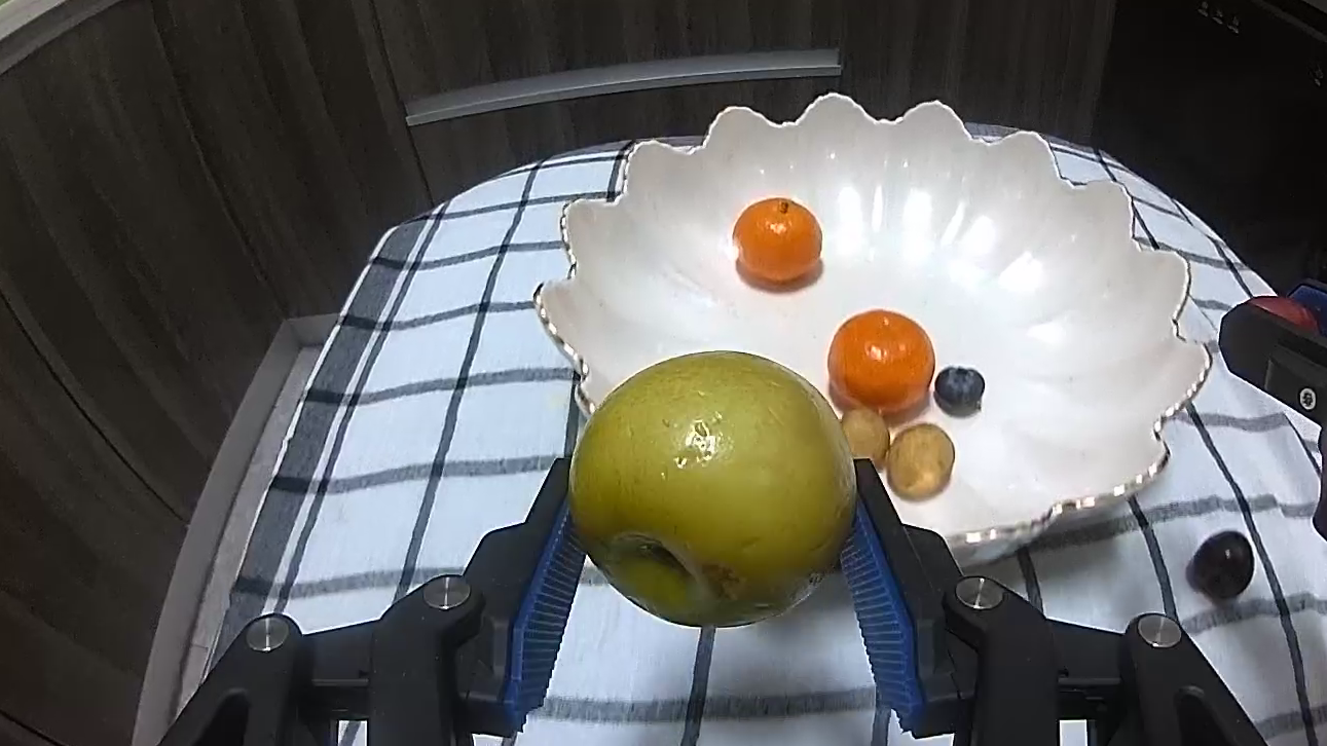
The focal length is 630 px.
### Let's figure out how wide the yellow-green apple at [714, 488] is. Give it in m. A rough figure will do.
Around 0.05 m.

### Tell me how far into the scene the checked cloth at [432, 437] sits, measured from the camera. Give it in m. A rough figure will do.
Around 0.27 m.

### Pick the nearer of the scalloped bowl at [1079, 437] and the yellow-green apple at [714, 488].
The yellow-green apple.

